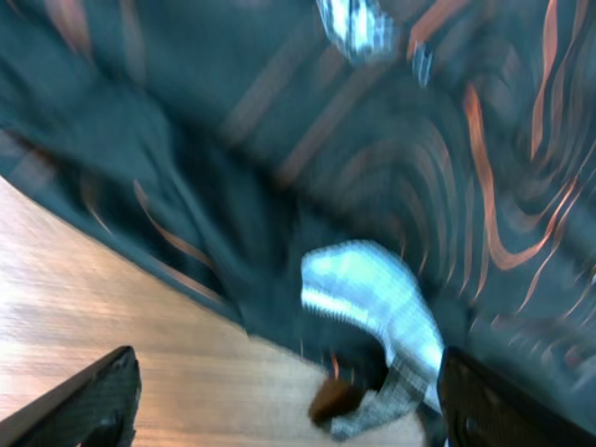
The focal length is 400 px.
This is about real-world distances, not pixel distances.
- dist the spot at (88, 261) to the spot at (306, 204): 3 inches
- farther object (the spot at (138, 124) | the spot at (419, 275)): The spot at (419, 275)
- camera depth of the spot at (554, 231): 8 inches
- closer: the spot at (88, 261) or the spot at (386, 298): The spot at (88, 261)
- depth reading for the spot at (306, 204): 6 inches
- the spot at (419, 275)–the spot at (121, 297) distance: 5 inches
